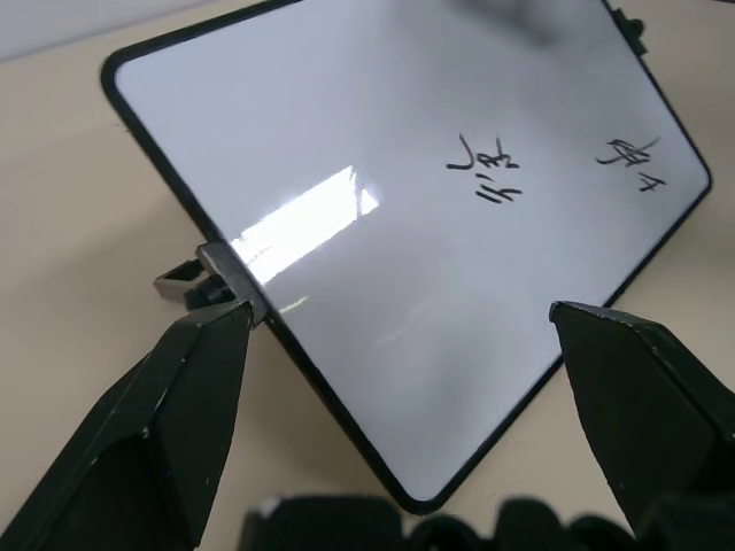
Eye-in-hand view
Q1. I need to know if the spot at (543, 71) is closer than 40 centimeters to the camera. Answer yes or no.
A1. Yes.

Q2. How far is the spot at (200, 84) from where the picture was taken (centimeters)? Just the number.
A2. 17.9

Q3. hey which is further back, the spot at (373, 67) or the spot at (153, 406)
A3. spot at (373, 67)

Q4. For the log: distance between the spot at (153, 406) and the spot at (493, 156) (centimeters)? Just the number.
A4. 21.1

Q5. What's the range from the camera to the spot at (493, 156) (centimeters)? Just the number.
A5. 23.3

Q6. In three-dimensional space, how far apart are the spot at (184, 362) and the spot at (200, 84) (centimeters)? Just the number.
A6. 14.7

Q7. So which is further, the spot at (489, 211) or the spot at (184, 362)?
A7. spot at (489, 211)

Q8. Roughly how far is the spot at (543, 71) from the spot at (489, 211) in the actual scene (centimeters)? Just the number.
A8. 10.4

